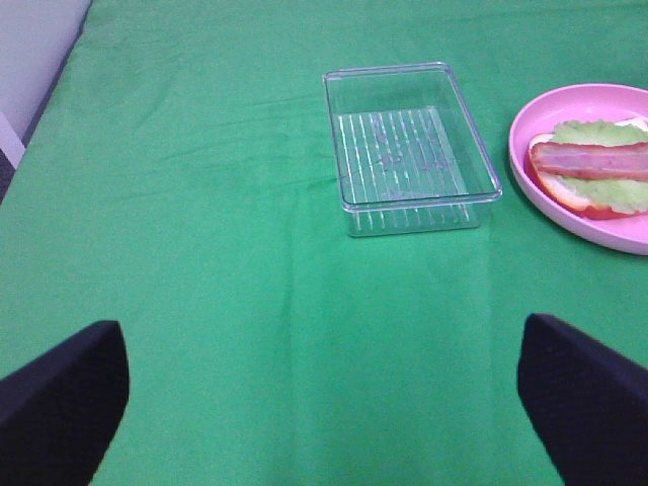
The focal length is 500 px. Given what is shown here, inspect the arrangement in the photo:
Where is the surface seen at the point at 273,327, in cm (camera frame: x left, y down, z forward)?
(3.8, 8.4, 39.2)

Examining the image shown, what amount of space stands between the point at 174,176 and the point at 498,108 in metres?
0.354

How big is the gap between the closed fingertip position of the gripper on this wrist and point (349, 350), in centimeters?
26.7

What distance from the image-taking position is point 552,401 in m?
0.107

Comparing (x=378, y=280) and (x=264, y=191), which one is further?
(x=264, y=191)

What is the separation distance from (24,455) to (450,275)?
371 mm

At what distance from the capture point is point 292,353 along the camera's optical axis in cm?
37.8

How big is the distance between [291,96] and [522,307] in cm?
33.8

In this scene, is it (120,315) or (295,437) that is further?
(120,315)

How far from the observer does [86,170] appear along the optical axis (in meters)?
0.508

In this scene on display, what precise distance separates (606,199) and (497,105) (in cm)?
17.1

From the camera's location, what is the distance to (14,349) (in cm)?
38.6

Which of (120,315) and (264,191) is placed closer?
(120,315)

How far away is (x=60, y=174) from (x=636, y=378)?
0.529 m

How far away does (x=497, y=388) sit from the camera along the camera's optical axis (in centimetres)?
35.8

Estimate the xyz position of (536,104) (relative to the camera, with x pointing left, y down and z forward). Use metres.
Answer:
(-0.217, -0.118, 0.510)

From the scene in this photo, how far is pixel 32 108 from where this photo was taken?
572 mm

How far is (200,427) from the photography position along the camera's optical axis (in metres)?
0.347

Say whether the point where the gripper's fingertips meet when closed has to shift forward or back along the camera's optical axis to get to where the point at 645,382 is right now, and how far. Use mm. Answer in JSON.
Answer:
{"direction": "back", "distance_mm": 34}

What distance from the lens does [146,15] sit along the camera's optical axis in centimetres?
69.7

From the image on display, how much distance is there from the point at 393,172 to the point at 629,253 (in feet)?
0.705

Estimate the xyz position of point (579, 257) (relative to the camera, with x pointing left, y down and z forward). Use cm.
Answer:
(-21.8, 3.1, 42.7)

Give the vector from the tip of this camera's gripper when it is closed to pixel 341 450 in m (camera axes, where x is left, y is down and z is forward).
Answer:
(-0.013, 0.121, 0.215)

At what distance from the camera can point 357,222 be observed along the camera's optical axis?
1.428ft

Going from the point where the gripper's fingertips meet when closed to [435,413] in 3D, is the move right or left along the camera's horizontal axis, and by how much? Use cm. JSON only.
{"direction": "right", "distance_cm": 7.9}

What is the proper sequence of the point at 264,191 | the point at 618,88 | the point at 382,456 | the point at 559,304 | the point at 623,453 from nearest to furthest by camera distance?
the point at 623,453 → the point at 382,456 → the point at 559,304 → the point at 264,191 → the point at 618,88

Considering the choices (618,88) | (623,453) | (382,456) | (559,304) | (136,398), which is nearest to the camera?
(623,453)
